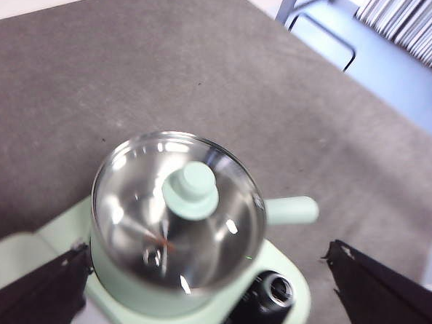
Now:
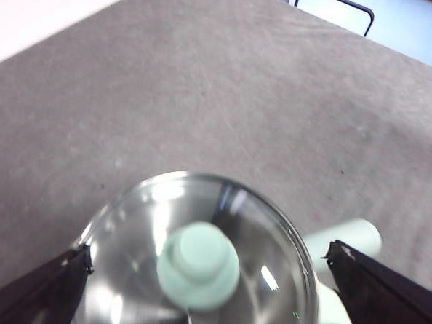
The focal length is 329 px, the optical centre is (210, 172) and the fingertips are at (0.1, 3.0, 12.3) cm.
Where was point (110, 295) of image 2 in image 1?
[117, 206]
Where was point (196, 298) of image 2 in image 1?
[186, 209]
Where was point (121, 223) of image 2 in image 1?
[133, 160]
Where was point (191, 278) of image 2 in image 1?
[186, 194]
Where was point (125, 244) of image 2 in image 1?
[132, 177]
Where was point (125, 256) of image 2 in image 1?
[130, 186]
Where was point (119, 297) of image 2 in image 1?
[122, 209]
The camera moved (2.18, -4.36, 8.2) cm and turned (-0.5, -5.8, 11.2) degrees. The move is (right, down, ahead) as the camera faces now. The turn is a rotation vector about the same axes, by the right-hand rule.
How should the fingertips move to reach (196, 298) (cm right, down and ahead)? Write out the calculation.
Same point in image 1: (186, 209)
Lens distortion: small
With the camera's turn undone = (186, 209) rotated by (0.5, 5.8, -11.2) degrees = (226, 207)
Disparity in y = 207 − 298 = -91 px
Pixels from centre = 207 − 172 = 35 px
Depth = (focal length × move down − pixels from centre × move ahead) / disparity = (329 × (-4.36) − 35 × 8.2) / (-91) = (-1434.44 − 287) / (-91) = -1721.44 / (-91) = 18.9 cm
Right of the camera = (x − centre x) × depth / focal length = (196 − 210) × 18.9 / 329 = -0.8 cm
Down from the camera = (y − centre y) × depth / focal length = (298 − 172) × 18.9 / 329 = 7.2 cm
Offset = (right, down, depth) − fingertips = (-0.8, 7.2, 18.9) − (0.1, 3.0, 12.3) = (-0.9, 4.2, 6.6) cm
Would closing now pinch that exact spot? no
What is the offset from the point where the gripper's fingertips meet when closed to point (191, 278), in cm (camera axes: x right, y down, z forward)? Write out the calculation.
Same point in image 1: (186, 194)
Lens distortion: small
With the camera's turn undone = (186, 194) rotated by (0.5, 5.8, -11.2) degrees = (224, 192)
Disparity in y = 192 − 278 = -86 px
Pixels from centre = 192 − 172 = 20 px
Depth = (focal length × move down − pixels from centre × move ahead) / disparity = (329 × (-4.36) − 20 × 8.2) / (-86) = (-1434.44 − 164) / (-86) = -1598.44 / (-86) = 18.6 cm
Right of the camera = (x − centre x) × depth / focal length = (191 − 210) × 18.6 / 329 = -1.1 cm
Down from the camera = (y − centre y) × depth / focal length = (278 − 172) × 18.6 / 329 = 6.0 cm
Offset = (right, down, depth) − fingertips = (-1.1, 6.0, 18.6) − (0.1, 3.0, 12.3) = (-1.2, 3.0, 6.3) cm
Would closing now pinch that exact spot? no
